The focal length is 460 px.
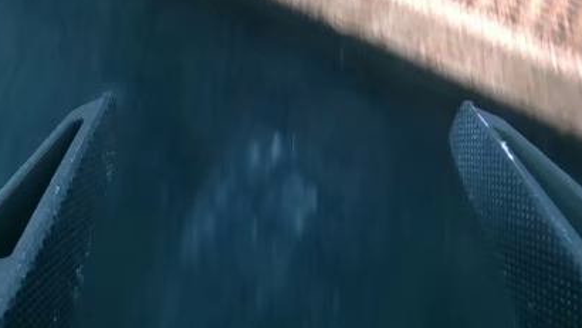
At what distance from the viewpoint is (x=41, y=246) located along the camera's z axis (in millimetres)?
79

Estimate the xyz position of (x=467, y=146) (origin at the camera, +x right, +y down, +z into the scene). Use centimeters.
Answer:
(4.7, -0.5, 12.9)

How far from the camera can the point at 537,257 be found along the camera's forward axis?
9.6cm

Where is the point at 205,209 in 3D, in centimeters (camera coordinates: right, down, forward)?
(-4.9, 2.6, 26.2)

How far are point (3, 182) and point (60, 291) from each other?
207 millimetres

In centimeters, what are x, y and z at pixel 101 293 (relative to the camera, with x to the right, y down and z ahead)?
(-10.7, 7.3, 25.6)

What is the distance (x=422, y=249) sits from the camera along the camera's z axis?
27.1 cm

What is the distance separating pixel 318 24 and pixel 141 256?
0.168 m

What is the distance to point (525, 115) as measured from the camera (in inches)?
10.87

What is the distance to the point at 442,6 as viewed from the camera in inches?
8.17

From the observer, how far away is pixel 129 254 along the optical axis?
258mm

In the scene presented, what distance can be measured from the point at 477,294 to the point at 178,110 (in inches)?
7.84

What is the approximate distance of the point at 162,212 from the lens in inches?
10.22

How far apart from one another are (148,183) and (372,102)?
0.450 ft

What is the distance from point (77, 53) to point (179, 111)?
70 mm

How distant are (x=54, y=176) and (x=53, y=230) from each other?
0.014 m

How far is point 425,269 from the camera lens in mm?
270

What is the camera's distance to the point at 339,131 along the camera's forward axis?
26.9 centimetres
